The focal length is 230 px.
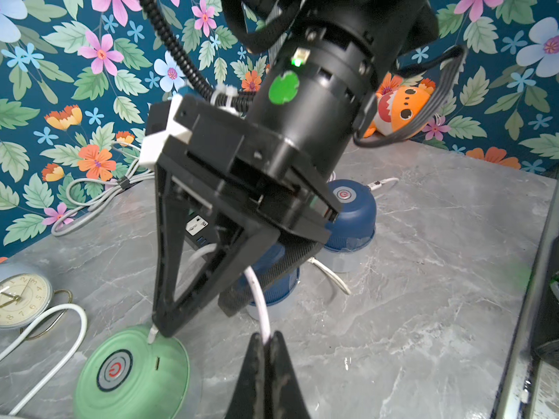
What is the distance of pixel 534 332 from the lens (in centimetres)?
28.4

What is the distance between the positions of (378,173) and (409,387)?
36.7cm

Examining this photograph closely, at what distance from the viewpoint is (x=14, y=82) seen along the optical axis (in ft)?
1.287

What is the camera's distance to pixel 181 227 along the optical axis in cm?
13.3

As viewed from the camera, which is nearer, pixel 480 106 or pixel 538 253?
pixel 538 253

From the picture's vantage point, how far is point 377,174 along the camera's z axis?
20.10 inches

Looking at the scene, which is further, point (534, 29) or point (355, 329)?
point (534, 29)

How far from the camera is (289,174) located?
0.307 feet

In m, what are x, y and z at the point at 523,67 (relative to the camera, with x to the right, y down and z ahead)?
(0.465, -0.254, 0.467)

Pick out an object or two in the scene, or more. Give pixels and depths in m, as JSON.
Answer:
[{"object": "dome", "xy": [129, 374], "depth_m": 0.186}]

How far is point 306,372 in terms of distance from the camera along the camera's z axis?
27.3cm

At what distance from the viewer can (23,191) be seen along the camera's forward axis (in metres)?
0.452

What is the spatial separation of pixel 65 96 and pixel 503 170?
87.6 cm

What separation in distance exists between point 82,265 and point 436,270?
0.589 metres

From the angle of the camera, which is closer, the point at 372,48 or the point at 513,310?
the point at 372,48

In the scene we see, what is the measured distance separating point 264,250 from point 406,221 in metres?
0.379

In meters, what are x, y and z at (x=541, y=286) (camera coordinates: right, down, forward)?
(0.344, 0.094, 0.319)

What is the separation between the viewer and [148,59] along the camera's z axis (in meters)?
0.524
